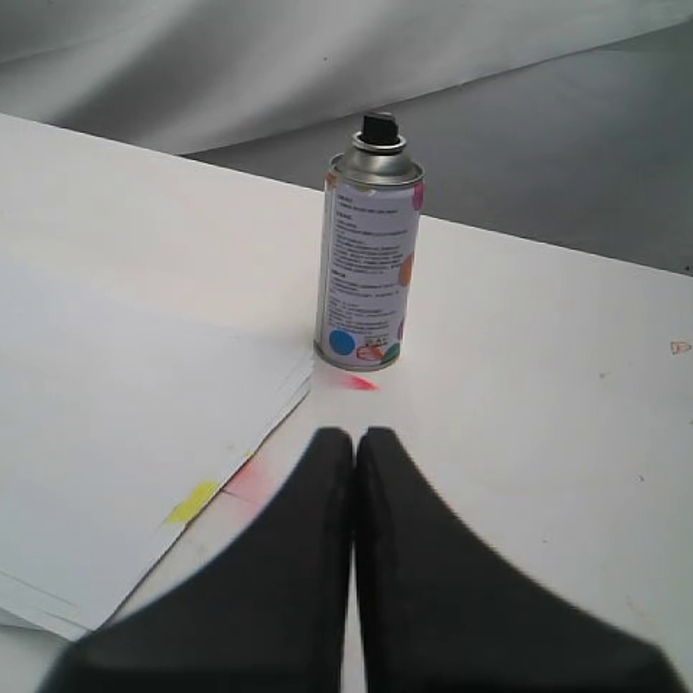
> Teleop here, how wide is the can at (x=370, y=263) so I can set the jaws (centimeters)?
5.7
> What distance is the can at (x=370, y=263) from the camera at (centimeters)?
42.7
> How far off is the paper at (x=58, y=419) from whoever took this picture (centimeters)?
40.1
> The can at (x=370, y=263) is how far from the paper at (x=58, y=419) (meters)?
0.199
